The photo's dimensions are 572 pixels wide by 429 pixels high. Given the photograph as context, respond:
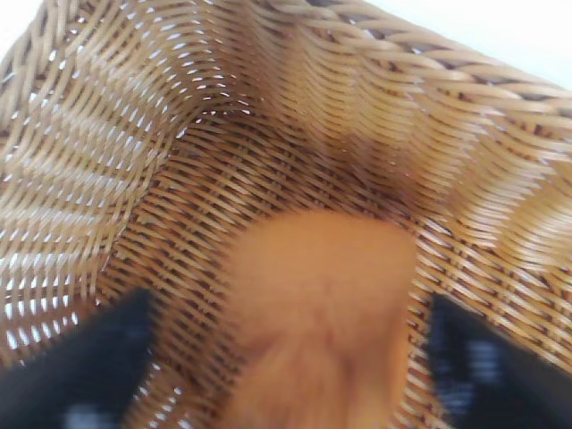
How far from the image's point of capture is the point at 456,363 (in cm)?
10.6

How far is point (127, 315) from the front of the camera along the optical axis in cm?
10.6

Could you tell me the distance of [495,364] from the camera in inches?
3.53

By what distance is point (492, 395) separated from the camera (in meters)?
0.091

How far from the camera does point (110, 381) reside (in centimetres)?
9.9

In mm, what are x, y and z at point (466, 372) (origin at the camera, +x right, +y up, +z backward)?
(39, -37, -101)

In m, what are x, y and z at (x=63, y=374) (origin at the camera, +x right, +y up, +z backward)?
(-0.039, -0.029, -0.079)

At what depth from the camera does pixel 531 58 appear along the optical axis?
0.663 feet

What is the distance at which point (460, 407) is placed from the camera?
10.4cm

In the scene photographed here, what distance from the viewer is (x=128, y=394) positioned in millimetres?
109

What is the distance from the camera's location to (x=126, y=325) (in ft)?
0.347
